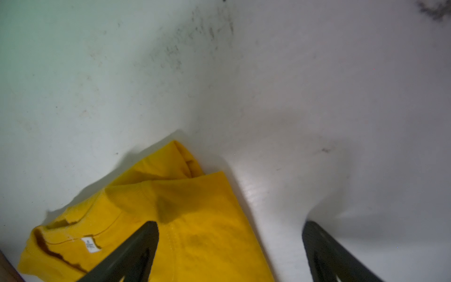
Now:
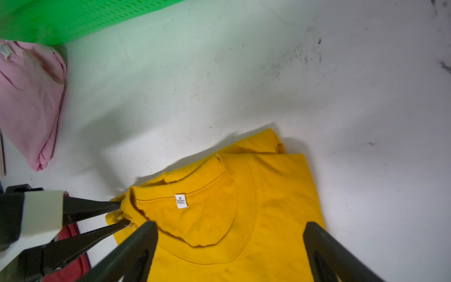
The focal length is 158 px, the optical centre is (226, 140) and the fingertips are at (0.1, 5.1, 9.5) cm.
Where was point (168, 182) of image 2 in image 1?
[69, 223]
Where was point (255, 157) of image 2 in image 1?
[155, 186]
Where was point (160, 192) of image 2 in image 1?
[66, 234]
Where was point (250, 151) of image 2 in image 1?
[150, 177]
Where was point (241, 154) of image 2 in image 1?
[138, 183]
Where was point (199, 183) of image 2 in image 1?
[100, 224]
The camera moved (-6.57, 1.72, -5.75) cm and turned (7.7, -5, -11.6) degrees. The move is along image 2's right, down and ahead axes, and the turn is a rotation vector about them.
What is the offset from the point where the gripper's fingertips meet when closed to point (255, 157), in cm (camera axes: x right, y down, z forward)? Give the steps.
In image 1: (155, 186)
Lens distortion: small
Without the rotation = (155, 186) rotated by (-7.7, 5, 11.6) degrees = (158, 193)
Shift in x = 158 - 255 = -97 px
Pixels from centre = 158 - 226 = -68 px
Depth = (focal length * move right - pixels from centre * move ahead) / shift = (158 * (-6.57) - (-68) * (-5.75)) / (-97) = (-1038.06 - 391) / (-97) = -1429.06 / (-97) = 14.7 cm
Right of the camera = (x - centre x) * depth / focal length = (255 - 226) * 14.7 / 158 = 2.7 cm
Down from the camera = (y - centre y) * depth / focal length = (157 - 140) * 14.7 / 158 = 1.6 cm
Offset = (right, down, depth) - fingertips = (2.7, 1.6, 14.7) - (0.1, 5.1, 9.5) = (2.6, -3.5, 5.2) cm
Between the fingers? no
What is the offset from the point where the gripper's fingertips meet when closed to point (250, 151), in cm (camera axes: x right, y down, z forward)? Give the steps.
In image 1: (150, 177)
Lens distortion: small
Without the rotation = (150, 177) rotated by (-7.7, 5, 11.6) degrees = (156, 183)
Shift in x = 156 - 250 = -94 px
Pixels from centre = 156 - 226 = -70 px
Depth = (focal length * move right - pixels from centre * move ahead) / shift = (158 * (-6.57) - (-70) * (-5.75)) / (-94) = (-1038.06 - 402.5) / (-94) = -1440.56 / (-94) = 15.3 cm
Right of the camera = (x - centre x) * depth / focal length = (250 - 226) * 15.3 / 158 = 2.3 cm
Down from the camera = (y - centre y) * depth / focal length = (151 - 140) * 15.3 / 158 = 1.1 cm
Offset = (right, down, depth) - fingertips = (2.3, 1.1, 15.3) - (0.1, 5.1, 9.5) = (2.2, -4.0, 5.8) cm
Between the fingers? no
